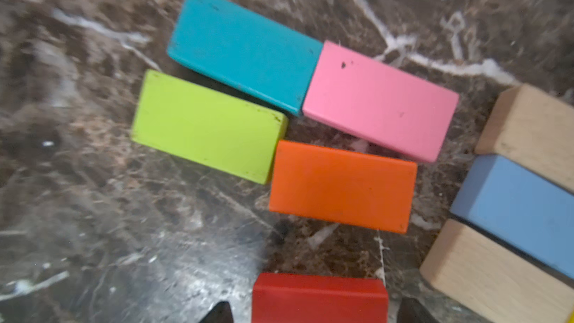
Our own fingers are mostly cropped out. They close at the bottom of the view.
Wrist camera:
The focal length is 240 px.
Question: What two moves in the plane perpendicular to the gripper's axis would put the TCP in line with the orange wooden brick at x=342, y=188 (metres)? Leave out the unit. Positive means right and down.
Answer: (+0.010, -0.040)

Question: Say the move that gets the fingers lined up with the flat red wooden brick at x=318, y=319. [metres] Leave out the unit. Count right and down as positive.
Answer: (+0.000, +0.009)

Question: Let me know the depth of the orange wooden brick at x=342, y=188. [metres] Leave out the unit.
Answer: 0.100

